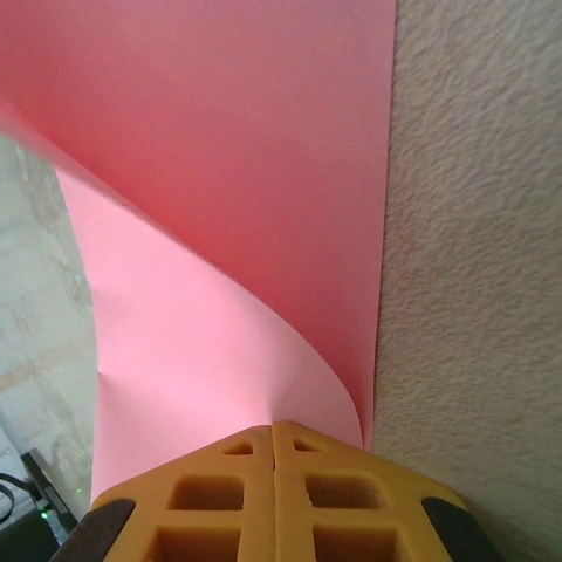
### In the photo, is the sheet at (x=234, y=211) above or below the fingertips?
Above

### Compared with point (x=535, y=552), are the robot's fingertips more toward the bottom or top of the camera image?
Top

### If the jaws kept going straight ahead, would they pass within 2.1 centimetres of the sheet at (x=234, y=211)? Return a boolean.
False

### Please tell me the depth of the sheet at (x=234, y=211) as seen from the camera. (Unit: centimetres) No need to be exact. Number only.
7

